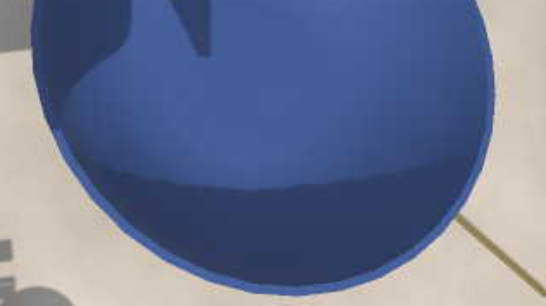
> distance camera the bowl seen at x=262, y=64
290 millimeters
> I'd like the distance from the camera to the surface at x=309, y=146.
289 millimeters
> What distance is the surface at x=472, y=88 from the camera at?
281 millimeters
